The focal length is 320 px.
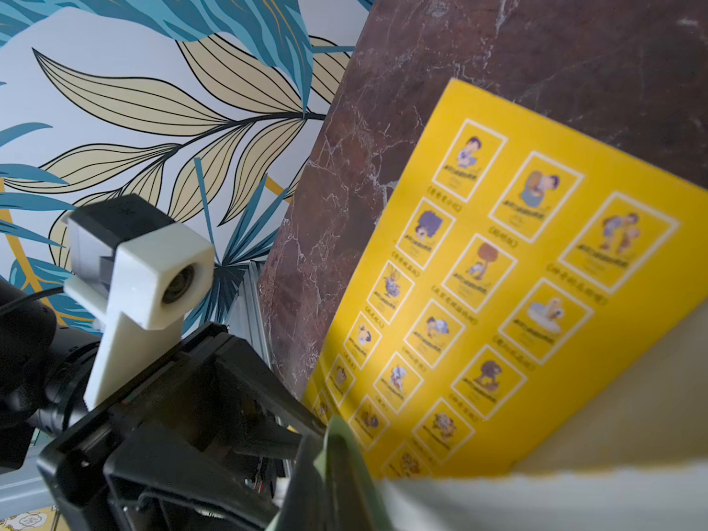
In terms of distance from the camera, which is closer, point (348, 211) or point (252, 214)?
point (348, 211)

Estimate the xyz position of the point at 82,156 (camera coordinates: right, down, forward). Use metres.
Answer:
(-0.375, -0.140, 0.406)

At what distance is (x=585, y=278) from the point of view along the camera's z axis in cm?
10.7

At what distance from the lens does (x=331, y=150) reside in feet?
1.35

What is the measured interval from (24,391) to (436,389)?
204 mm

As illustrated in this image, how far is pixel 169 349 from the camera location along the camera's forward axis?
0.544 feet

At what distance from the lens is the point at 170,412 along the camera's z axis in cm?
14.4

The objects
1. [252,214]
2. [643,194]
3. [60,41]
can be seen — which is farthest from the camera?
[252,214]

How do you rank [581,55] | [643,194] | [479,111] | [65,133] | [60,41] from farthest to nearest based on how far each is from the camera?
1. [65,133]
2. [60,41]
3. [581,55]
4. [479,111]
5. [643,194]

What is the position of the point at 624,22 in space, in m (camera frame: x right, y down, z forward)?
(0.130, -0.110, 0.172)

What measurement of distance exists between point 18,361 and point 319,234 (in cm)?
29.1

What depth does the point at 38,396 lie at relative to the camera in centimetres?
15.7

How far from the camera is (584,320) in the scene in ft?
0.36

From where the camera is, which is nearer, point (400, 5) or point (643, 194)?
point (643, 194)

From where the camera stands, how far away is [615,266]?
10.3 cm

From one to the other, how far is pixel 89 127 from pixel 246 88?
21.2 centimetres

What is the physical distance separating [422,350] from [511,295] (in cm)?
3.9

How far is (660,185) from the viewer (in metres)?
0.10

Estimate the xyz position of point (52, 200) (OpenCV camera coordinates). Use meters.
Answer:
(-0.435, -0.088, 0.421)

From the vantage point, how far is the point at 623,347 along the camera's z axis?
4.12 inches

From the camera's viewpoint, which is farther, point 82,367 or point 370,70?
point 370,70

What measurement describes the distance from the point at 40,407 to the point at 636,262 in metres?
0.27

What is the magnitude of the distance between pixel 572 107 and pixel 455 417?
16.2 centimetres
